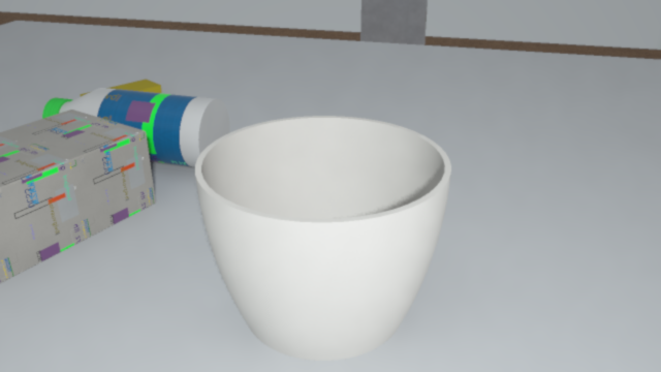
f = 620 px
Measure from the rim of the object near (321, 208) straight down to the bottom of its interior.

7.9 centimeters

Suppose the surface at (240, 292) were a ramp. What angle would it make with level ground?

76 degrees

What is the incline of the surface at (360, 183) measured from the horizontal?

79 degrees

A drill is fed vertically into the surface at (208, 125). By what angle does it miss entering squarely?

90 degrees

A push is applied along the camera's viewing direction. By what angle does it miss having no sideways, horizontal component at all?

63 degrees

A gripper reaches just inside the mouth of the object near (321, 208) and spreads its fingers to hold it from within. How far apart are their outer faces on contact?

11.1 centimeters

